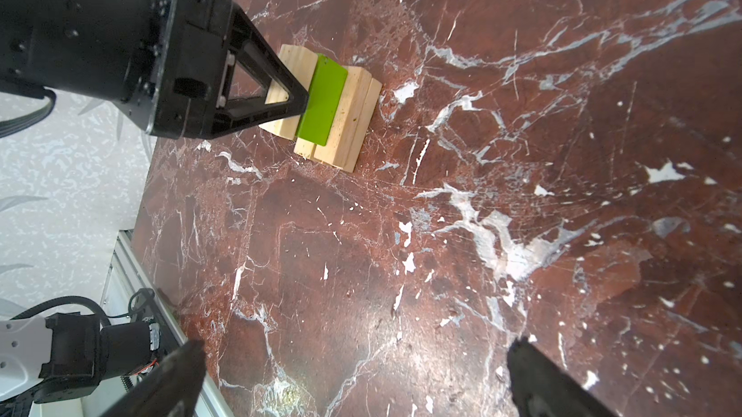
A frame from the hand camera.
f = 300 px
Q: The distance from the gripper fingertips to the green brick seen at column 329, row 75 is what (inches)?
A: The green brick seen at column 329, row 75 is 7.4 inches away.
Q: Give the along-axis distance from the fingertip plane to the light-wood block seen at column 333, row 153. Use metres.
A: I'd say 0.164 metres.
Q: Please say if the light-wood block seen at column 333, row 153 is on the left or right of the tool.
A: Looks like left.
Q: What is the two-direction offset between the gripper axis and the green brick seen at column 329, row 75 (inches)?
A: Move the gripper 0.6 inches left and 2.0 inches up.
